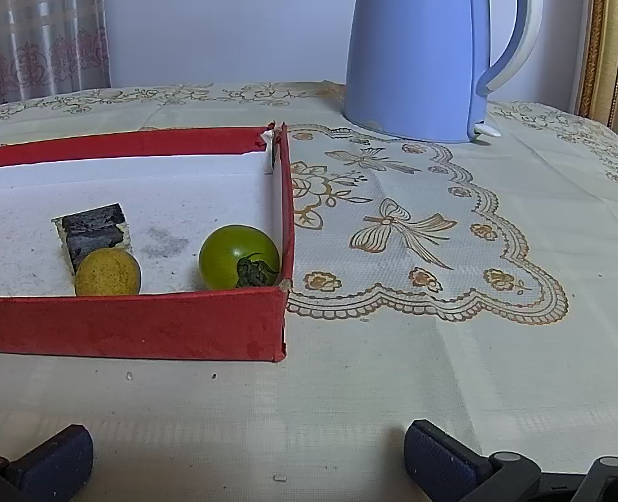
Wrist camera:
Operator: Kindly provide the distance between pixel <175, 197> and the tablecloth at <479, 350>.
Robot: The real-world distance between pixel <175, 197> and the tablecloth at <479, 350> is approximately 0.203 m.
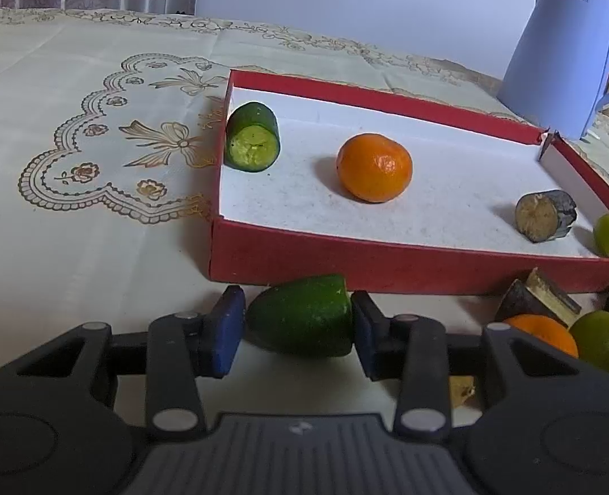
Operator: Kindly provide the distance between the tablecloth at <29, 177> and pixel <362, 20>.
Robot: The real-world distance between the tablecloth at <29, 177> and pixel <362, 20> is approximately 1.098 m.
